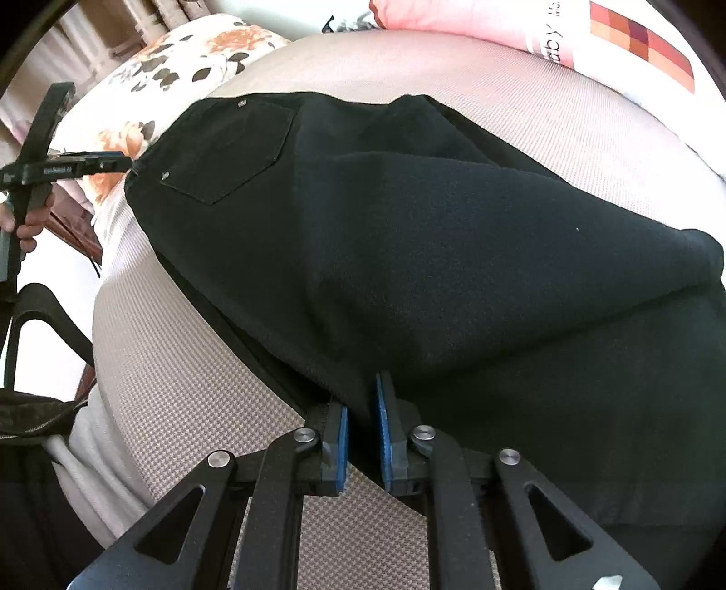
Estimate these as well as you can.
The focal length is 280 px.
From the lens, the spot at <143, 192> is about 0.214 m away.
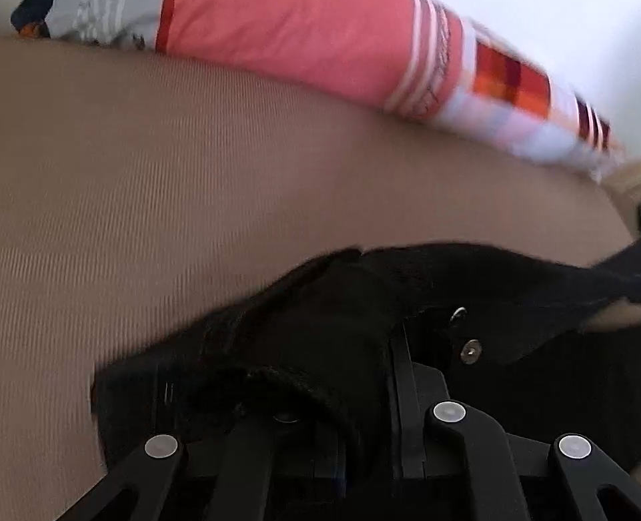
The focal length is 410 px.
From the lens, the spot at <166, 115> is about 0.358 m away.
